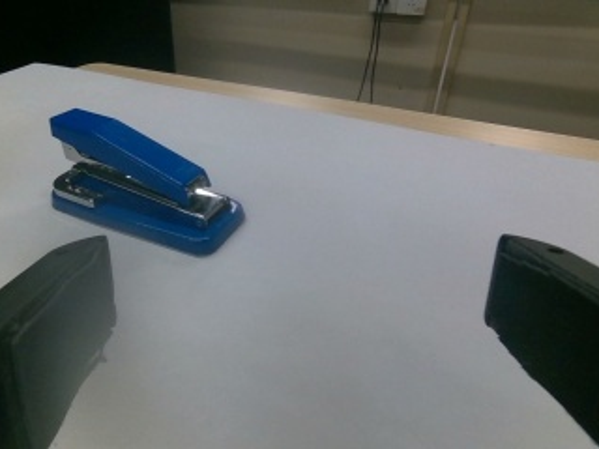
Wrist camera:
To grasp the stapler at <133, 188>, the gripper must open about 59 millimetres.
